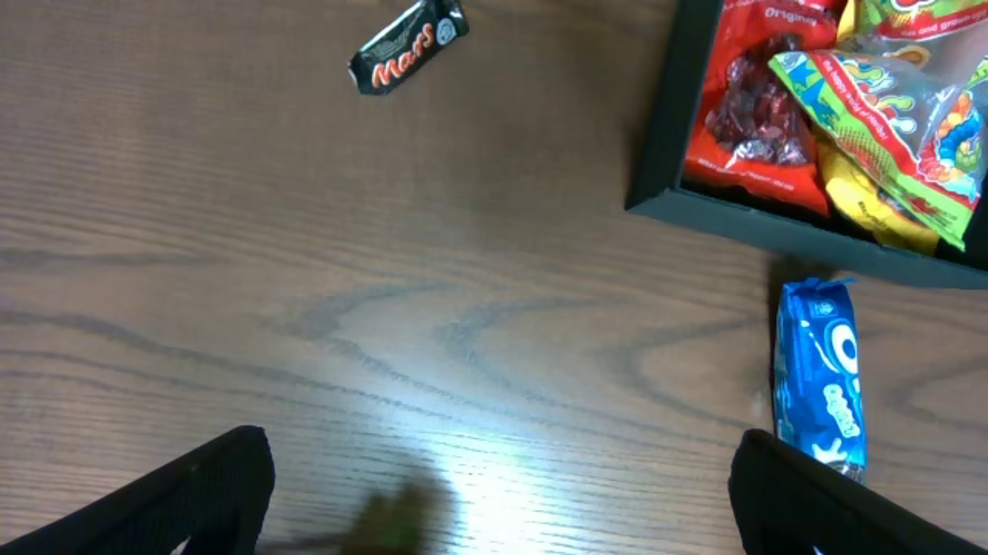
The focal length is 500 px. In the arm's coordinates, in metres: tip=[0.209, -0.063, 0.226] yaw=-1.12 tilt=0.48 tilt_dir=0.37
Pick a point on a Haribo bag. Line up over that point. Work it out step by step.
Haribo bag: at (752, 147)
Spot straight below the gripper: (480, 337)
Error right in the image ≈ 0.157 m
Error up in the image ≈ 0.116 m
Image right, in the arm's axes = (cos(yaw), sin(yaw)) = (cos(-1.12), sin(-1.12)) = (0.436, -0.900)
Image up, in the arm's axes = (-sin(yaw), cos(yaw)) = (0.900, 0.436)
Move = error right * image right + error up * image up = 0.157 * (0.436, -0.900) + 0.116 * (0.900, 0.436) = (0.173, -0.091) m
Target = tip + move = (0.209, -0.063) + (0.173, -0.091) = (0.382, -0.154) m
Distance to move = sqrt(0.173^2 + (-0.091)^2) = 0.195 m
Lined up already (within 0.02 m)? 0.195 >= 0.02, so no
